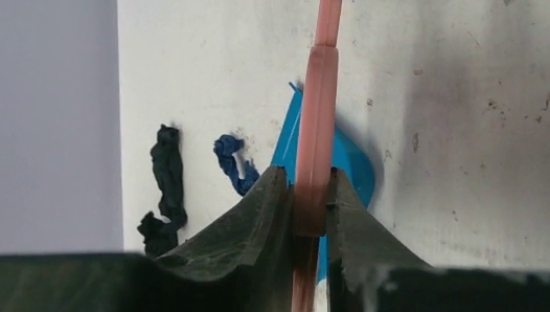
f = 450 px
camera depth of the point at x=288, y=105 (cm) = 36.8
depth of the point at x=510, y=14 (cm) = 21.3
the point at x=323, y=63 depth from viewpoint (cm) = 14.4
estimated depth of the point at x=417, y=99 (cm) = 26.4
